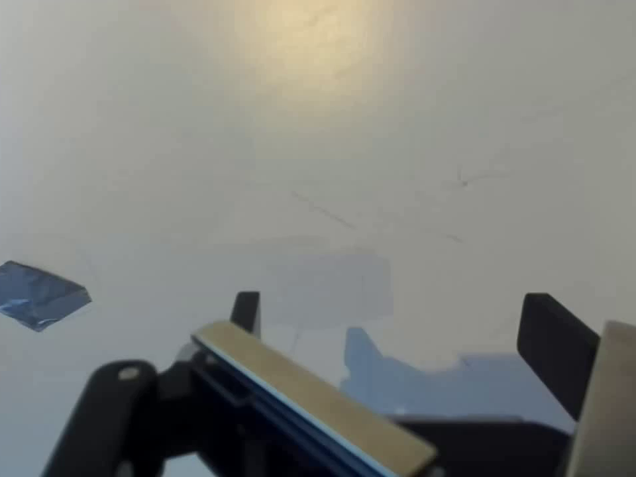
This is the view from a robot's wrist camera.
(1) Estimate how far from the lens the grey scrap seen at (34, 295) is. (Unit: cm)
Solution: 29.0
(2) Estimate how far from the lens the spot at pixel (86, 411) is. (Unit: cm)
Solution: 8.7
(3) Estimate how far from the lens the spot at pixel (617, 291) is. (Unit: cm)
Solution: 22.1
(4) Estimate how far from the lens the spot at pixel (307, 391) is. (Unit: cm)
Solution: 9.0
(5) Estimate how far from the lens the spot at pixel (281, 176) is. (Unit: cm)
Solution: 24.7
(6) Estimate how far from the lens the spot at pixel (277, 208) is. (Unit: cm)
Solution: 25.0
